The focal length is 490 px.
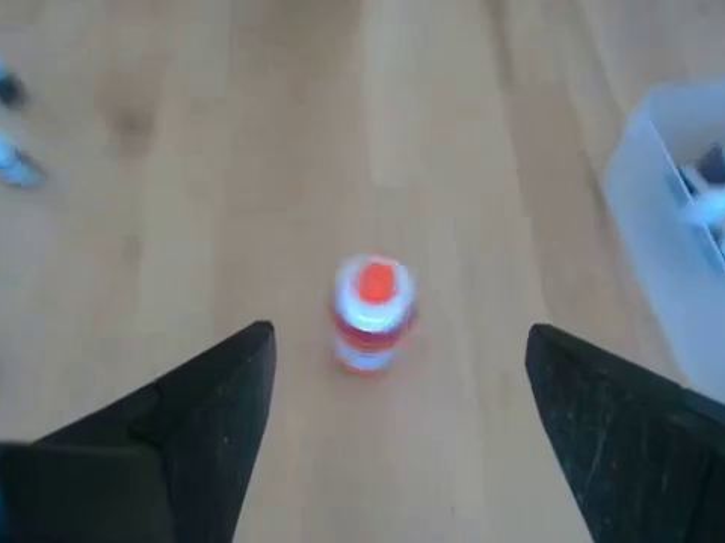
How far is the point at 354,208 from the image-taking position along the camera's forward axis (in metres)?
0.300

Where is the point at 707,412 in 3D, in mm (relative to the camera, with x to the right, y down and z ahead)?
(48, 20, 68)

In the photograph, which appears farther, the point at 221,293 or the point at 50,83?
the point at 50,83

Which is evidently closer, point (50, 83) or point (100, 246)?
point (100, 246)

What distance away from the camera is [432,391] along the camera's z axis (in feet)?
0.854

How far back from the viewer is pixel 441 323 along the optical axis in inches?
10.81

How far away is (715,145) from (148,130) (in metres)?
0.352

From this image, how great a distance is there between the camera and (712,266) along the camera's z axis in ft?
0.816

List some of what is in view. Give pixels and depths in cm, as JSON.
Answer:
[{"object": "upright orange bottle", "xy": [370, 311], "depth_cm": 18.4}]

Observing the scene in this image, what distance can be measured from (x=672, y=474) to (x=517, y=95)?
0.318 m

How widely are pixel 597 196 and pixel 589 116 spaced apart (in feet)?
0.208

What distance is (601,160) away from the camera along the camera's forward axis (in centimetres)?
32.1

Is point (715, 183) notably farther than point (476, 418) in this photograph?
Yes

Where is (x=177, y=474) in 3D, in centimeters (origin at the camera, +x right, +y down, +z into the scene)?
(-2.3, 2.5, 6.1)

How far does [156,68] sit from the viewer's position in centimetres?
33.5

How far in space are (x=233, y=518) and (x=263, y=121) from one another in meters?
0.281

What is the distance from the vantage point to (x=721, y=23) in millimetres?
372

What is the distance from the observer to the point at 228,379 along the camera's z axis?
7.6cm
